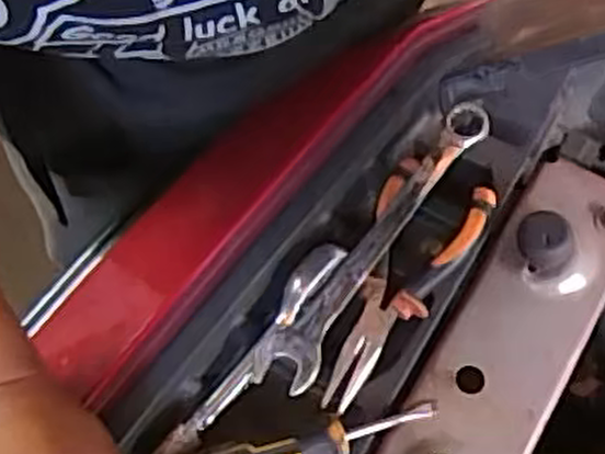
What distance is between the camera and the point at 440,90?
0.538 m

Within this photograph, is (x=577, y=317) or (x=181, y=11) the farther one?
(x=577, y=317)

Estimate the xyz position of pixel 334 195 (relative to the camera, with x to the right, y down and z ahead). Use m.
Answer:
(0.019, -0.018, 0.507)

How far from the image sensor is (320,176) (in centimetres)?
50.5

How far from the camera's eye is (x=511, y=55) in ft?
1.765

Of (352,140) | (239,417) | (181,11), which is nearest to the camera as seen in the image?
(181,11)

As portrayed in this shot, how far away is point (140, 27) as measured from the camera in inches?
15.35

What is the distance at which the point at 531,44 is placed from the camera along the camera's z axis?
54.6 centimetres

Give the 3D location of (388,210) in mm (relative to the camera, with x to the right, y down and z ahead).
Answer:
(50, -10, 498)

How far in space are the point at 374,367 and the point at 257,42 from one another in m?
0.187

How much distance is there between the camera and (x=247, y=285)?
481 mm

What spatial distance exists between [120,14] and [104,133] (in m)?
0.197

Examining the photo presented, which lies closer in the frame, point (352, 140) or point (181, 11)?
point (181, 11)

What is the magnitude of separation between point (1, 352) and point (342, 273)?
0.602ft

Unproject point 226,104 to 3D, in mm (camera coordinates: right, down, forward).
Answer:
(-49, -79, 557)

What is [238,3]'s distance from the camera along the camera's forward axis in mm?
402

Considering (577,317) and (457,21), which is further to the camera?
(457,21)

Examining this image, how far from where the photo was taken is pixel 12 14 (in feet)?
1.156

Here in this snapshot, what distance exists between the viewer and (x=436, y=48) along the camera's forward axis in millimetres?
547

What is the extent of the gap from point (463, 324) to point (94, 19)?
0.834 feet

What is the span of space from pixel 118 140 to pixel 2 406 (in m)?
0.229

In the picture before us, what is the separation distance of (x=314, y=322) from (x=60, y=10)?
0.209 m

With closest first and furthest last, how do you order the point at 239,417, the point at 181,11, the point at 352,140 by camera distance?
the point at 181,11, the point at 239,417, the point at 352,140
